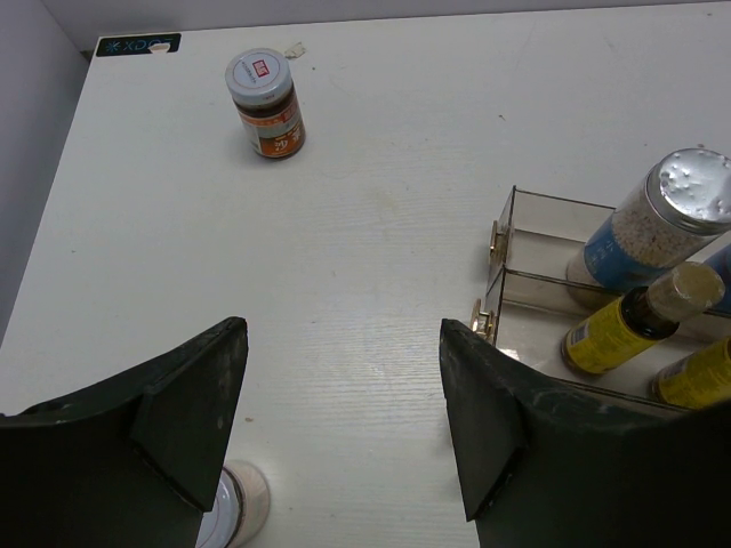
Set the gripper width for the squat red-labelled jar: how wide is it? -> Approx. 57 mm
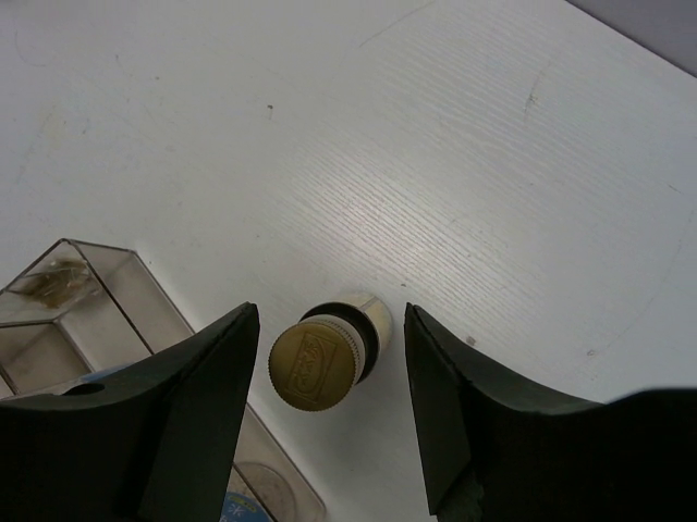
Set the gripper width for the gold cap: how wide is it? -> Approx. 27 mm
